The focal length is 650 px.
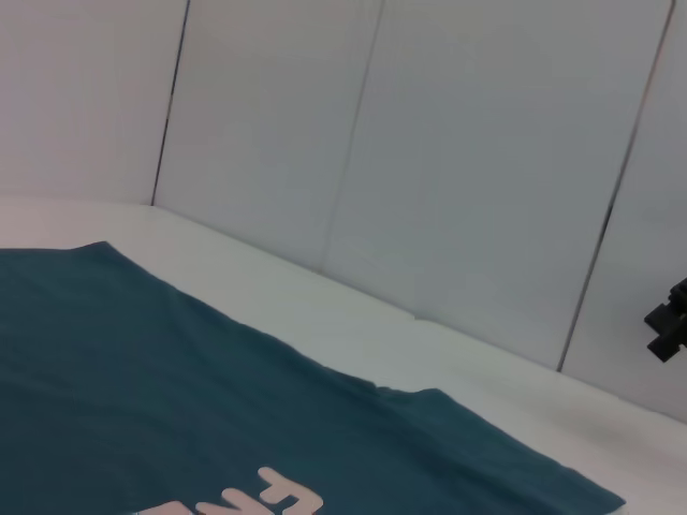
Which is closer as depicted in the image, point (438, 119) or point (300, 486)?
point (300, 486)

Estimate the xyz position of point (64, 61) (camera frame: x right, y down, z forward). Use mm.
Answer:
(-414, -306, 1006)

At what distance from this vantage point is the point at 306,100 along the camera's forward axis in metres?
1.031

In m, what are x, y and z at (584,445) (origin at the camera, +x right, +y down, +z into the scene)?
(0.223, 0.166, 0.594)

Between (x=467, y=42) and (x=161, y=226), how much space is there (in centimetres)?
54.4

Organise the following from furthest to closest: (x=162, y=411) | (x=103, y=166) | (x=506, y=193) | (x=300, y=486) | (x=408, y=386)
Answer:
(x=103, y=166) → (x=506, y=193) → (x=408, y=386) → (x=162, y=411) → (x=300, y=486)

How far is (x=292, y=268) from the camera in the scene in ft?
3.318

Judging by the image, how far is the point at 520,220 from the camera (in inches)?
33.18

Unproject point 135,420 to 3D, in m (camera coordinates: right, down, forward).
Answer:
(-0.133, 0.105, 0.435)

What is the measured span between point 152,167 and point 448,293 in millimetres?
610

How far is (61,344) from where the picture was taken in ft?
1.717

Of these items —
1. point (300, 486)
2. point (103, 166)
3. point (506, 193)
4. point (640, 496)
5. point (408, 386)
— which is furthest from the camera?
point (103, 166)

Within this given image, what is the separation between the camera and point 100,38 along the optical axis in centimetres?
104.0

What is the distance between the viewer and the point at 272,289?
85.6cm

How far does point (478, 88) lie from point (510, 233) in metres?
0.199

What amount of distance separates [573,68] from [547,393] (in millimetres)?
394

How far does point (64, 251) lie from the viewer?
30.52 inches

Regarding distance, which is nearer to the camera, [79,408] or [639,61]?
[79,408]

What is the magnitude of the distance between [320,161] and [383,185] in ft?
0.398

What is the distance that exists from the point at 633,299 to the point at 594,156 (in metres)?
0.177

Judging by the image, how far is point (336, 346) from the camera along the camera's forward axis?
694 millimetres

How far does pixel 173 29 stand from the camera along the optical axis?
3.755 feet
